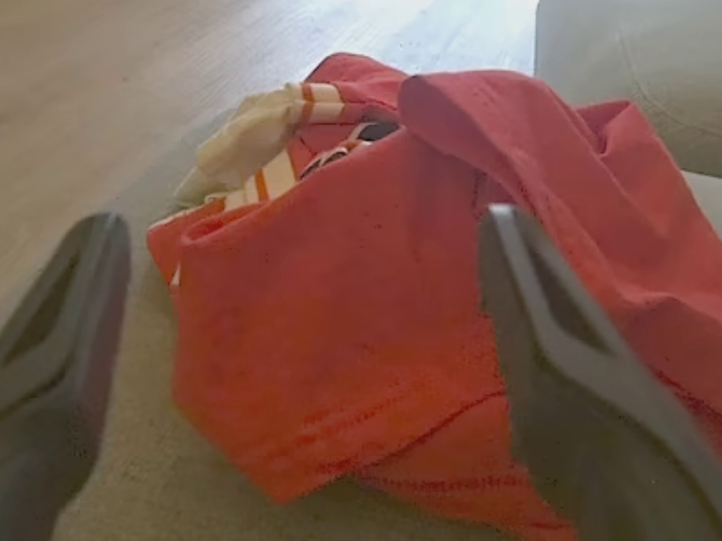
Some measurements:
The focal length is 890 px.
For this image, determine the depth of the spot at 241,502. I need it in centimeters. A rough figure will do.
Somewhere near 28 cm.
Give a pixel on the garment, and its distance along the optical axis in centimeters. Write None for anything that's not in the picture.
404,303, 26 cm
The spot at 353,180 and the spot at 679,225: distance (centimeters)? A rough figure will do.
I'd say 13 cm.
